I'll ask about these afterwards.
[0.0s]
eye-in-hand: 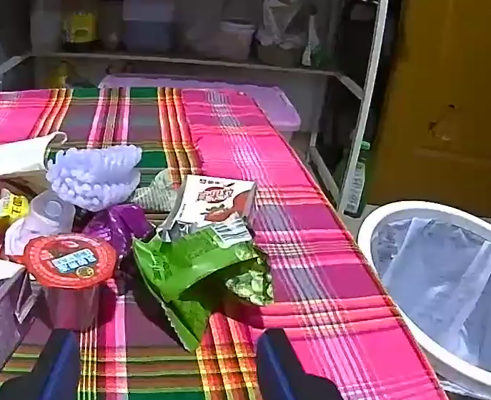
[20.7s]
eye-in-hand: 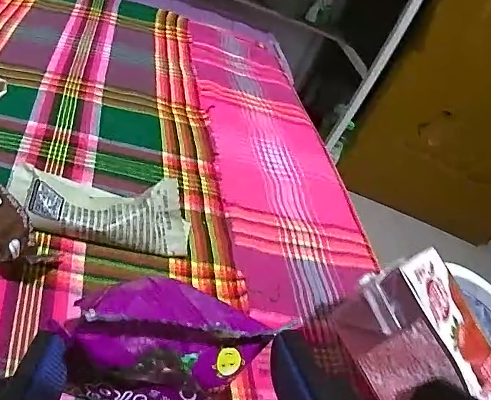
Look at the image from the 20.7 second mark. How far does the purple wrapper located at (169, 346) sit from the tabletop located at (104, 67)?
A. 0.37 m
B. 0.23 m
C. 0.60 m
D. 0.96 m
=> B. 0.23 m
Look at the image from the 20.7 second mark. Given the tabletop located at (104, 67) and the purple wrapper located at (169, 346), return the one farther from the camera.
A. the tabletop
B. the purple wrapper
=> A. the tabletop
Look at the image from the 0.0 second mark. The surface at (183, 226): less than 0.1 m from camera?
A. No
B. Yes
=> A. No
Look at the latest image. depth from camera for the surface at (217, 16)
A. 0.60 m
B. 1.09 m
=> B. 1.09 m
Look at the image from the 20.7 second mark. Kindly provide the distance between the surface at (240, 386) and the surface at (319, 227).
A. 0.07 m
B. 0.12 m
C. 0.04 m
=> B. 0.12 m
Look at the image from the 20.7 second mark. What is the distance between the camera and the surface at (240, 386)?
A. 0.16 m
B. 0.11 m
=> A. 0.16 m
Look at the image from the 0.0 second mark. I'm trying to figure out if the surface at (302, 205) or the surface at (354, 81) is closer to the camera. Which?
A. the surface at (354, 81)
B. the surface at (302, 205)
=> B. the surface at (302, 205)
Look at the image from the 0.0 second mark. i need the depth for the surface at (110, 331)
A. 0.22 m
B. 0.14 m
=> A. 0.22 m
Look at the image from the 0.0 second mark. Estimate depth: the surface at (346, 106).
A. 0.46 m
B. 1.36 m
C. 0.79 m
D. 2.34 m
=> B. 1.36 m
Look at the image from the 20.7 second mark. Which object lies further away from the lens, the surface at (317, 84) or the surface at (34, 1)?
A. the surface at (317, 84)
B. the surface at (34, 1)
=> A. the surface at (317, 84)
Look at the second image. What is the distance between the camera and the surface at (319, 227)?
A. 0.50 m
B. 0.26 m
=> B. 0.26 m
